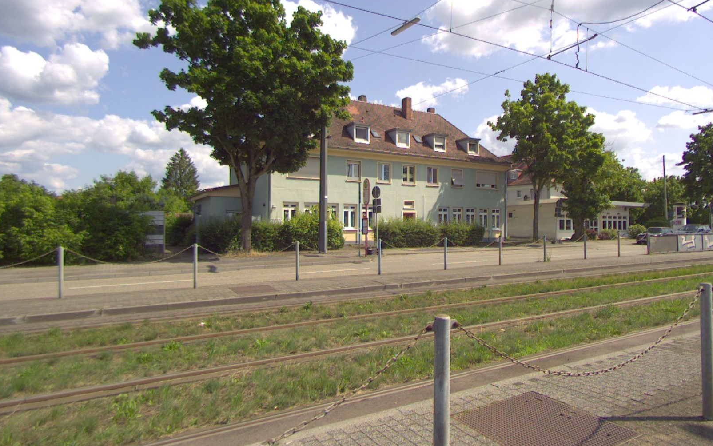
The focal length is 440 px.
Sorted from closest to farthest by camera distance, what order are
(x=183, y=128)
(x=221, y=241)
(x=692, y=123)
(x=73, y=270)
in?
(x=73, y=270) → (x=183, y=128) → (x=221, y=241) → (x=692, y=123)

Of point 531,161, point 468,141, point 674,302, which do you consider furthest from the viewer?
point 468,141

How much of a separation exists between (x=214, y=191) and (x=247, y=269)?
14302 millimetres

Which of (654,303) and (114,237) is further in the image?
(114,237)

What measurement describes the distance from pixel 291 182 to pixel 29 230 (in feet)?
45.6

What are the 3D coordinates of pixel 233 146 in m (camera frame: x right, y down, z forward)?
(-5.56, -3.33, 20.03)

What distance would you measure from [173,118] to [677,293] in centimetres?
1736

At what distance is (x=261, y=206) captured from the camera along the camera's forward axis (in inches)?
1075

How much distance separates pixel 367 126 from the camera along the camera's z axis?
32.0 metres

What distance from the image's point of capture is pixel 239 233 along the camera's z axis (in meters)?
19.9

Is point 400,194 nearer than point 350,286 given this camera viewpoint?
No

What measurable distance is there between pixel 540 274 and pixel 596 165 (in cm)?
2780

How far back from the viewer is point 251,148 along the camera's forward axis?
2131 centimetres

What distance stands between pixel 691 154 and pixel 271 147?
49.4 m

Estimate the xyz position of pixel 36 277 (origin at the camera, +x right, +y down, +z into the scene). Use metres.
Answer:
(-9.70, 1.57, 13.79)

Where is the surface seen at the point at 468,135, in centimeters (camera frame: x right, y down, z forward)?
(929, -691, 3557)

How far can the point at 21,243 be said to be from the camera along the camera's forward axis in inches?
644

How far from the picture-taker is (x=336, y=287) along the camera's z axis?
9562 mm

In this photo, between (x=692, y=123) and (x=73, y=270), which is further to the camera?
(x=692, y=123)

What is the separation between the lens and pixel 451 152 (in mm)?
33911

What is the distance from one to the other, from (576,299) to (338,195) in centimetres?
2168

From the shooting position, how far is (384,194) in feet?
101

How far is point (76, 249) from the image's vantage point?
17.3 m
